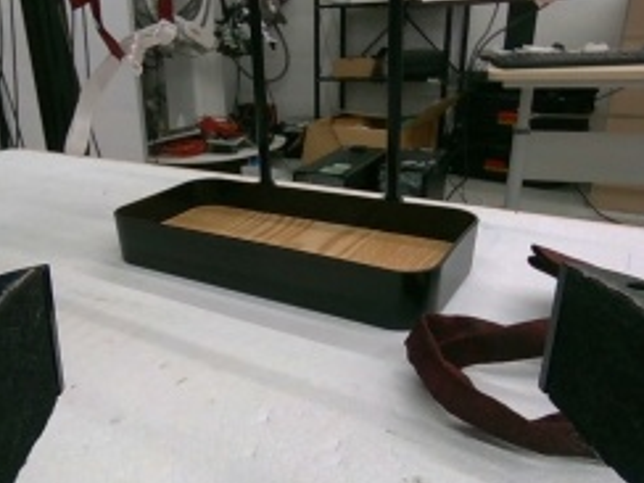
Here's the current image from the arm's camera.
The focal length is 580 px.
[request] Using depth, how far is the tray @ (302, 254) from the strap @ (450, 381)? (in centimetres) A rough figure will do.
[reply] roughly 10 cm
[request] Let me know the depth of pixel (223, 180). (in centimetres) A rough figure will do.
[reply] roughly 41 cm
[request] The tray @ (302, 254) closer than the strap @ (450, 381)?
[reply] no
[request] How far from pixel (502, 159) is pixel (75, 381)? (in centimetres) A rough figure will do.
[reply] roughly 282 cm
[request] Determine whether pixel (162, 349) is positioned farther from the camera than pixel (315, 85).
[reply] no
[request] Pixel (621, 193) and pixel (75, 381): which is further from the camera?
[reply] pixel (621, 193)
